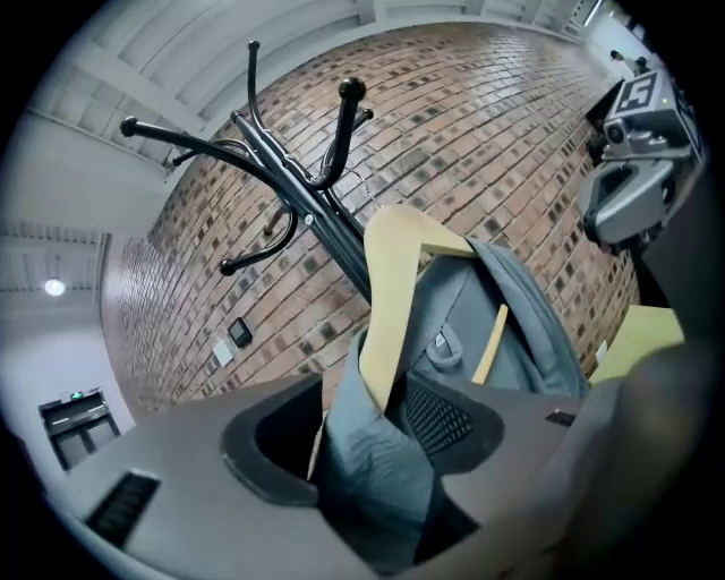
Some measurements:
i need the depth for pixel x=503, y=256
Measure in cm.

17.2 cm, roughly.

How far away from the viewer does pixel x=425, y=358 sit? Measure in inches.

5.2 in, roughly.

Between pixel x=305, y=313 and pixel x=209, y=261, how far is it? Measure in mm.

roughly 530 mm

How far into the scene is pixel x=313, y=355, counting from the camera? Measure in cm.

Close to 51.0 cm.

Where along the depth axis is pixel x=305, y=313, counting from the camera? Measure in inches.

It's about 20.2 in away.

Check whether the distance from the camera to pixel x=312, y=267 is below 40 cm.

Nope

